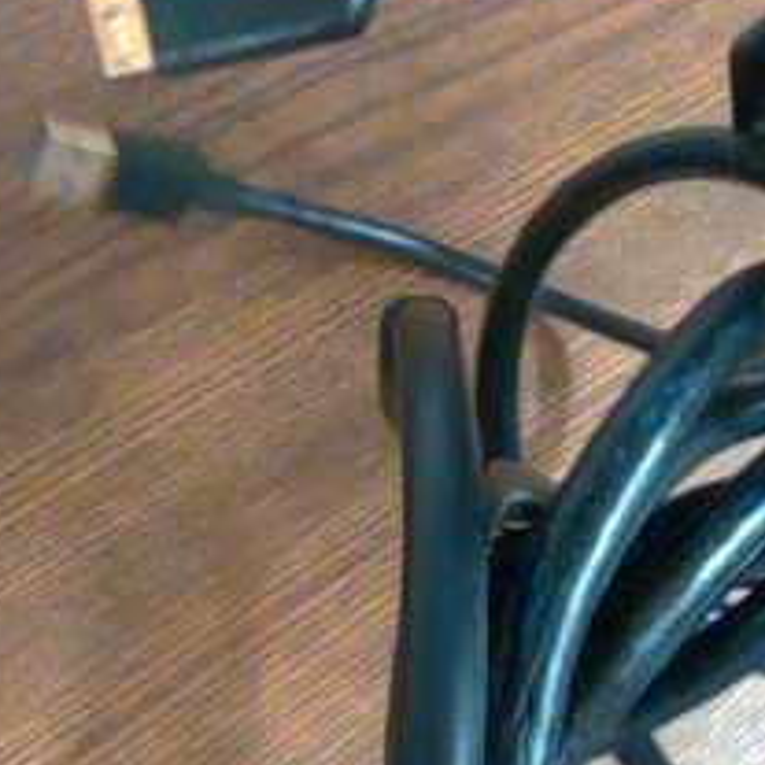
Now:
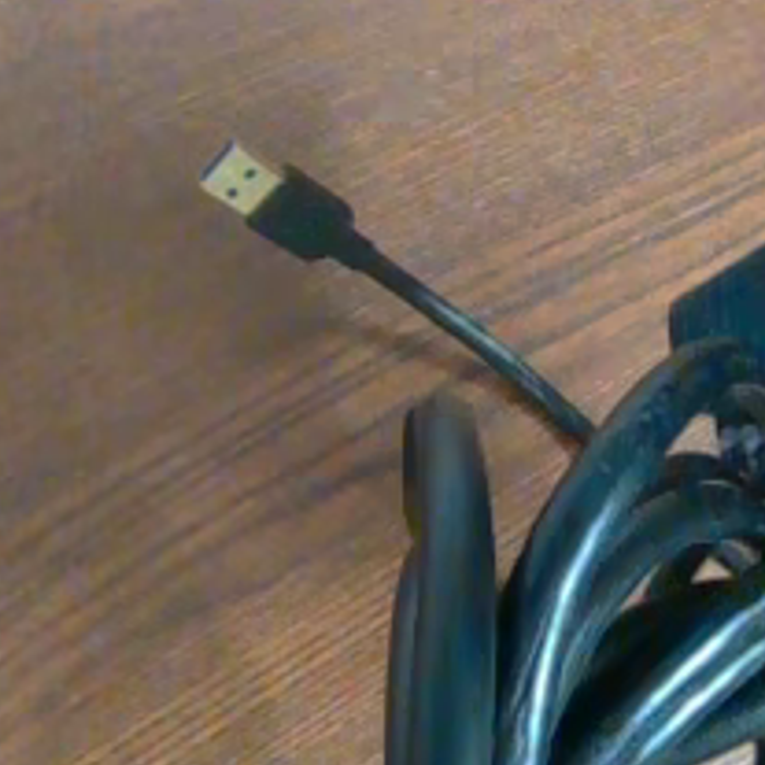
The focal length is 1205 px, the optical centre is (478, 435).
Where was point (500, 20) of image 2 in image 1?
out of view
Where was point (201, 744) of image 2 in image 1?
[77, 485]
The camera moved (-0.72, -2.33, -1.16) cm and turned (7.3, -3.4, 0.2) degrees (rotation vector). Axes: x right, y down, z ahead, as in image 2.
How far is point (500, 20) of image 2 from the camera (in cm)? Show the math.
Match in image 1: out of view, so can't triangulate
Depth by eye ≈ 33.6 cm
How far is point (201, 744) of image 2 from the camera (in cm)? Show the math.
Match in image 1: (77, 485)
Lens distortion: small
With the camera's turn undone = (77, 485) rotated by (-7.3, 3.4, -0.2) degrees = (151, 639)
Disparity in y = 639 - 744 = -105 px
Pixels from centre = 639 - 435 = 204 px
Depth = (focal length * move down - pixels from centre * move ahead) / disparity = (1205 * (-2.33) - 204 * (-1.16)) / (-105) = (-2807.65 - (-236.64)) / (-105) = -2571.01 / (-105) = 24.5 cm
